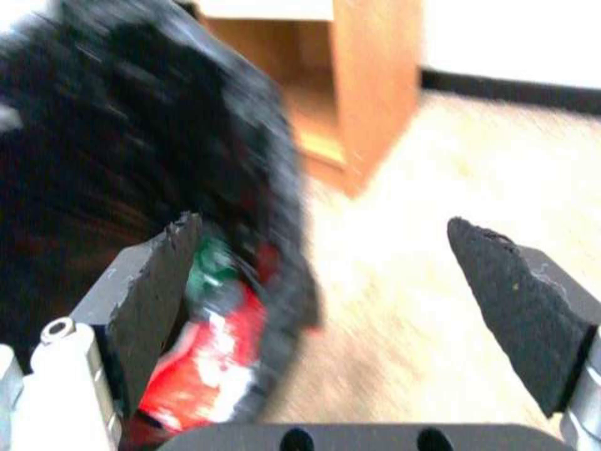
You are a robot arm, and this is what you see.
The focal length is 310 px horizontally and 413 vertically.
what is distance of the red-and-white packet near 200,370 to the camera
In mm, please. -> about 324 mm
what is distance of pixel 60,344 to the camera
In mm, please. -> about 65 mm
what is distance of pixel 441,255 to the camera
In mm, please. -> about 538 mm
